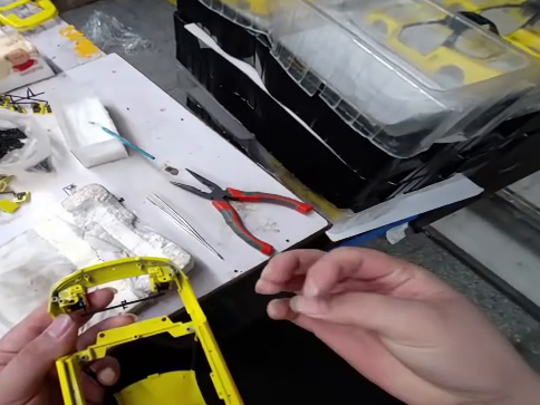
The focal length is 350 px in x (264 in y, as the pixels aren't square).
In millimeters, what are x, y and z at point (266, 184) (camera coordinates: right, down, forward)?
(-7, -26, 418)

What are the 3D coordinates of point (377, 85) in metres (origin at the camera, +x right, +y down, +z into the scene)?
(0.108, -0.164, 0.419)

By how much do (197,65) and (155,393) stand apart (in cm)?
77.5

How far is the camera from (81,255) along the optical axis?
0.327 meters

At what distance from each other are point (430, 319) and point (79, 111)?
44.6 centimetres

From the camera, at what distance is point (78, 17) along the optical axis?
1.507 m

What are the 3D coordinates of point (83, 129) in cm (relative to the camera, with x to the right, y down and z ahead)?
(-22.6, -11.9, 39.8)

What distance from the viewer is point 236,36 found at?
59.0cm

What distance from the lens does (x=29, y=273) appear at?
30.7 centimetres

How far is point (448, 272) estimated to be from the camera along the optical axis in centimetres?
124.0

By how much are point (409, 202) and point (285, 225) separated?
1.513ft

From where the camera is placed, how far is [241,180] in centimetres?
41.4

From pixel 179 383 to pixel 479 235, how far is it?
3.884 ft

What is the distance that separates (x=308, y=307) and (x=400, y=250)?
45.23 inches

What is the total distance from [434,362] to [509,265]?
1.110 meters

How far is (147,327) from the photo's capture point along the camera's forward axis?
0.224 meters

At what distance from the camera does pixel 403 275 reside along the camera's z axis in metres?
0.230

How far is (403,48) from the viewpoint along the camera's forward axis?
54.0 centimetres
